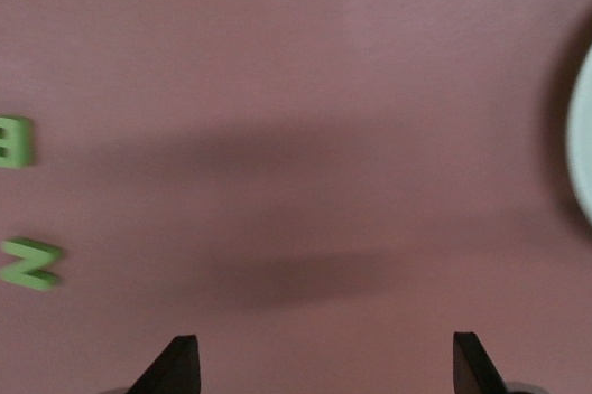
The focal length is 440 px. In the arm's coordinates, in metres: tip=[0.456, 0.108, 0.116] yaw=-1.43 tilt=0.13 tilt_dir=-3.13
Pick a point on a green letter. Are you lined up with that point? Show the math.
Green letter: pixel (11, 130)
Spot straight below the gripper: (339, 229)
Error right in the picture ≈ -0.192 m
Error up in the picture ≈ 0.068 m
Picture right, in the arm's axes = (cos(yaw), sin(yaw)) = (cos(-1.43), sin(-1.43)) = (0.140, -0.990)
Picture up, in the arm's axes = (-sin(yaw), cos(yaw)) = (0.990, 0.140)
Move = error right × picture right + error up × picture up = -0.192 × (0.140, -0.990) + 0.068 × (0.990, 0.140) = (0.040, 0.200) m
New position = tip + move = (0.456, 0.108) + (0.040, 0.200) = (0.496, 0.308) m
Distance to move = √(0.040² + 0.200²) = 0.204 m
Lined up (within 0.02 m)? 0.204 ≥ 0.02, so no
